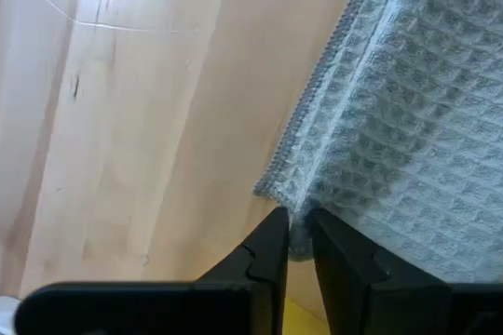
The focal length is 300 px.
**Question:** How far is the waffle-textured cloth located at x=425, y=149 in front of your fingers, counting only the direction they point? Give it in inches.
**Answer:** 0.3 in

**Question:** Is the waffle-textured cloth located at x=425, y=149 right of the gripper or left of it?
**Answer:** Right

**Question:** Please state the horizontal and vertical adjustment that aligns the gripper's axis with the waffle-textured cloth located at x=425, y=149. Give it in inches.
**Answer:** 1.7 in to the right, then 1.0 in up

